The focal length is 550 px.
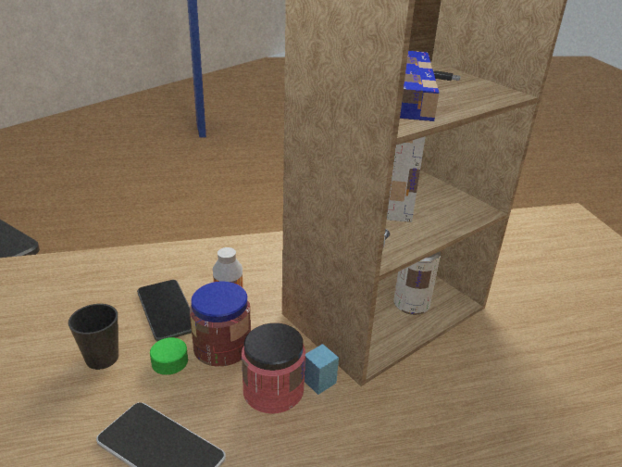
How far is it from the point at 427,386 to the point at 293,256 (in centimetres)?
28.7

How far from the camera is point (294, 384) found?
763 millimetres

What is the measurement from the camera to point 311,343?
0.904 meters

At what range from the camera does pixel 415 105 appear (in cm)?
66.0

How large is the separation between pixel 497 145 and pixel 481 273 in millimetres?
237

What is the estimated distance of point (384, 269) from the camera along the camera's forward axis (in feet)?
2.419

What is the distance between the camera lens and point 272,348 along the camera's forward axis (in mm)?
751

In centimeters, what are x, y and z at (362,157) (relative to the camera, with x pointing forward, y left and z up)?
(66.4, -6.2, 9.1)

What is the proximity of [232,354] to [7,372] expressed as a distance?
0.324 metres

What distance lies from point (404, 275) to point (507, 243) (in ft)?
1.250

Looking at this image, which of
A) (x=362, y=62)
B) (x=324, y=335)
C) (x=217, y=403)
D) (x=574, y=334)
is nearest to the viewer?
(x=362, y=62)

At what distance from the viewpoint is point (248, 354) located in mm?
743

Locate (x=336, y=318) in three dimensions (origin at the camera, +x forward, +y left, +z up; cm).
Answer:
(82.4, -3.8, -12.7)

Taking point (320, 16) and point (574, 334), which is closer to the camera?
point (320, 16)

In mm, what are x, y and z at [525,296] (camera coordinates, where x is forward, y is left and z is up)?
(1024, -409, -121)

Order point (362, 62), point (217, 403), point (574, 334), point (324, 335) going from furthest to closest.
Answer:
point (574, 334) > point (324, 335) > point (217, 403) > point (362, 62)

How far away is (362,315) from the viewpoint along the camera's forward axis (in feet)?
2.516

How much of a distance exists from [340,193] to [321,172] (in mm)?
42

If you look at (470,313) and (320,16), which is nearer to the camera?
(320,16)

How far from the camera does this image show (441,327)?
0.932 metres

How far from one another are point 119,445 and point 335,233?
1.282ft

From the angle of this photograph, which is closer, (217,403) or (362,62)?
(362,62)

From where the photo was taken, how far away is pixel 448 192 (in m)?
0.934
